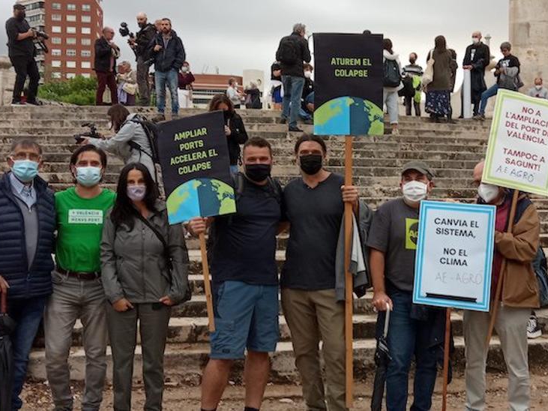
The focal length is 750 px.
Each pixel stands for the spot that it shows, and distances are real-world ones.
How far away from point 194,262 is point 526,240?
392 cm

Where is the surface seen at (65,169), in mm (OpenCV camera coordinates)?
(-3012, -517, 11194)

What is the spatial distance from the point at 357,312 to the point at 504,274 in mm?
2512

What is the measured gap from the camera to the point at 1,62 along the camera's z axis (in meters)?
24.3

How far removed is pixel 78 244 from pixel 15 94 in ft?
36.2

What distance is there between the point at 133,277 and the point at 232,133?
145 inches

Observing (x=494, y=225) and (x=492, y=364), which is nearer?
(x=494, y=225)

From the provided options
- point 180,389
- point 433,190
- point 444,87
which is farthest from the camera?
point 444,87

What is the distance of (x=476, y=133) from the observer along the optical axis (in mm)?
14284

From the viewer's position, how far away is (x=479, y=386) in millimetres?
4804

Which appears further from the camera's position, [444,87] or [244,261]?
[444,87]

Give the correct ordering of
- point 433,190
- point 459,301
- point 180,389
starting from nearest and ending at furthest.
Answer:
point 459,301 → point 180,389 → point 433,190

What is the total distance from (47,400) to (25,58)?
1017cm

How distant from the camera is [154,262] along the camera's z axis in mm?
4977

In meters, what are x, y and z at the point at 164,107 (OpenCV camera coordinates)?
(-1.98, -1.78, 13.86)

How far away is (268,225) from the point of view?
490cm

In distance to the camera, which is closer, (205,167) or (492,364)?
(205,167)

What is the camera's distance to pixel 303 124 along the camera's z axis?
1349 centimetres

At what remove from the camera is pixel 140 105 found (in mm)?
15176

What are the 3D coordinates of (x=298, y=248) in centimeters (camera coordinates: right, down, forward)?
(16, 28, 486)

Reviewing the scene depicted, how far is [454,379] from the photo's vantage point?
6.25 m

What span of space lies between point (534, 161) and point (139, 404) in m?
3.39

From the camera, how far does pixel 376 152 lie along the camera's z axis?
1217 centimetres
